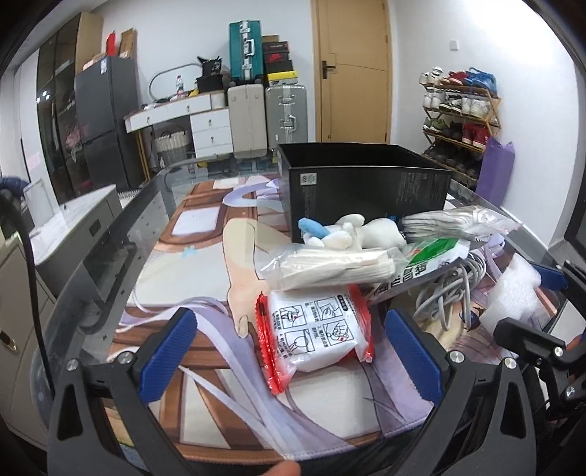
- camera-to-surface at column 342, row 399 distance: 10 cm
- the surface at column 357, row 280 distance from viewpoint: 12 cm
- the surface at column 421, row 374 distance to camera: 7 cm
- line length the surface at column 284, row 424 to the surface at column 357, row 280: 9 cm
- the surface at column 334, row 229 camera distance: 18 cm
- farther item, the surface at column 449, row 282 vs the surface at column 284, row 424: The surface at column 449, row 282
